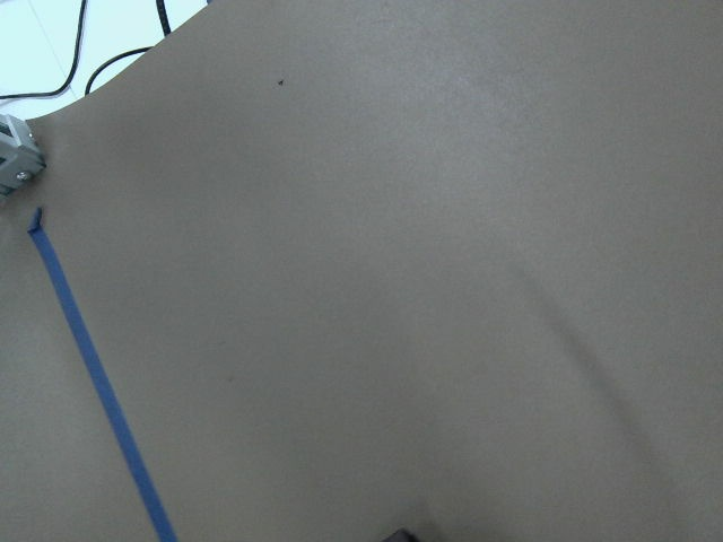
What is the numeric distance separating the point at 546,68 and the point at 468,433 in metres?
0.194

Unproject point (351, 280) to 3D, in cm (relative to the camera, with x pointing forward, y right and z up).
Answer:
(28.4, -0.6, -0.6)

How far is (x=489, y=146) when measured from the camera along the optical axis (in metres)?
0.279

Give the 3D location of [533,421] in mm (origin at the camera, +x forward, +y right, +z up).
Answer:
(251, 82, -73)

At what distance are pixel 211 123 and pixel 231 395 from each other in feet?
0.540

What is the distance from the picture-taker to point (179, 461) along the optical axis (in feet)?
0.956

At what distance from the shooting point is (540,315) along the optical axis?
259 millimetres

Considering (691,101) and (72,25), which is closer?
(691,101)

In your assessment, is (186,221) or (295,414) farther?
(186,221)

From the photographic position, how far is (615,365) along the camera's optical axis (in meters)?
0.247

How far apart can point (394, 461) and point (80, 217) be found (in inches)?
9.69

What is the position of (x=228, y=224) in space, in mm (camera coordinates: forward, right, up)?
(308, -79, 27)

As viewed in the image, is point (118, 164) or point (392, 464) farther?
point (118, 164)

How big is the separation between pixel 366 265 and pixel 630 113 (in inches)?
6.12

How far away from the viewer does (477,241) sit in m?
0.272

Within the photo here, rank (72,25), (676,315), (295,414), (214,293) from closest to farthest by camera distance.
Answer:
1. (676,315)
2. (295,414)
3. (214,293)
4. (72,25)

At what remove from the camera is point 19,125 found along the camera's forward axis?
0.326 meters

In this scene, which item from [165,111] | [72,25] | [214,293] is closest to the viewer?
[214,293]

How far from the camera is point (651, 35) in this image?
26.7 centimetres

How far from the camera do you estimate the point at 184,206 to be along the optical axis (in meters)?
0.317

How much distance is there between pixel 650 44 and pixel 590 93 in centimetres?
3.8

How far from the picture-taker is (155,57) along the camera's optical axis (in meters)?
0.340

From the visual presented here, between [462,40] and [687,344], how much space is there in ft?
0.641
